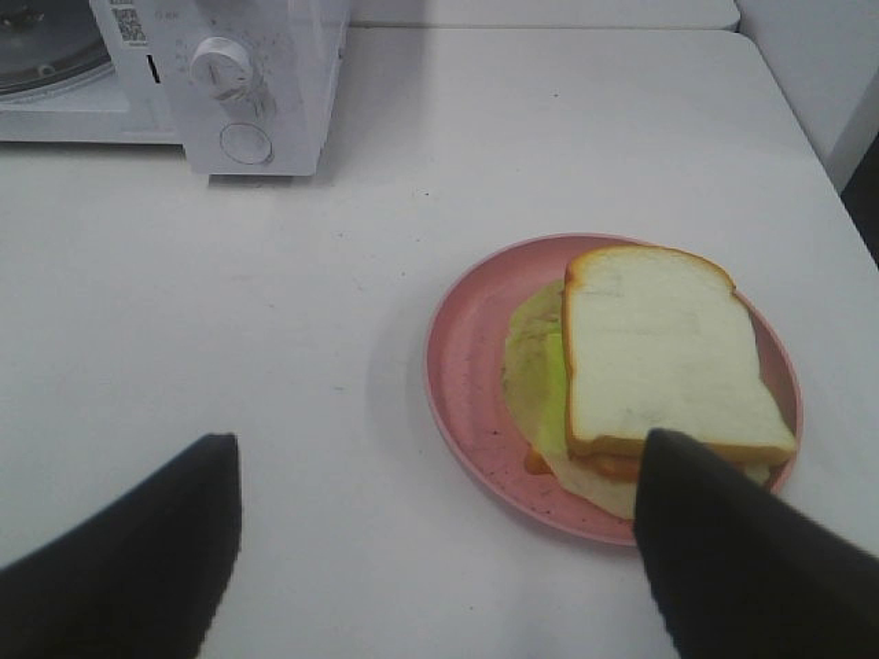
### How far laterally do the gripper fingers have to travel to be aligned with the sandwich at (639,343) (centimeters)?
11 centimeters right

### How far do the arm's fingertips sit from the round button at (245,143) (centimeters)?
42 centimeters

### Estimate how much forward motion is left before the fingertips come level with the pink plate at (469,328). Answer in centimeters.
30 centimeters

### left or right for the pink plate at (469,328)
right

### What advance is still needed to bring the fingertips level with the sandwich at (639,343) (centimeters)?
24 centimeters

